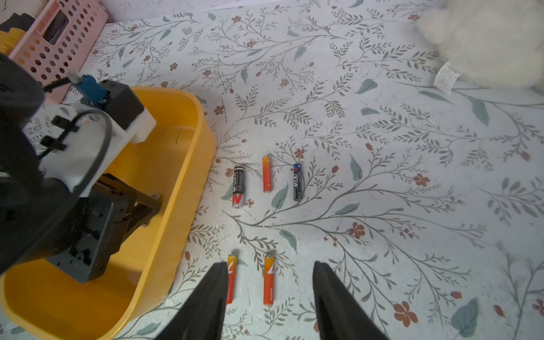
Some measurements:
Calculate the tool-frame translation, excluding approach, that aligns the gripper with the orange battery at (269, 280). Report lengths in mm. left: 2; down: 99
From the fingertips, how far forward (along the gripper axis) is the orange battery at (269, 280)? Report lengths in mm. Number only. 65
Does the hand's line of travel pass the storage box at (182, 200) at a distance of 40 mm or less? No
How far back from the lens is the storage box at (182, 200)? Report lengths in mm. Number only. 199
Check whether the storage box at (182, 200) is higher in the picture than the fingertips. Yes
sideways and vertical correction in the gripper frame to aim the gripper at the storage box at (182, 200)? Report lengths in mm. left: 93; down: 31
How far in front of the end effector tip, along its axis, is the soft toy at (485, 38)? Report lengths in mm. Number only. 167
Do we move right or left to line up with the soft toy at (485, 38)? right
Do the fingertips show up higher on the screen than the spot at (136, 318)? Yes
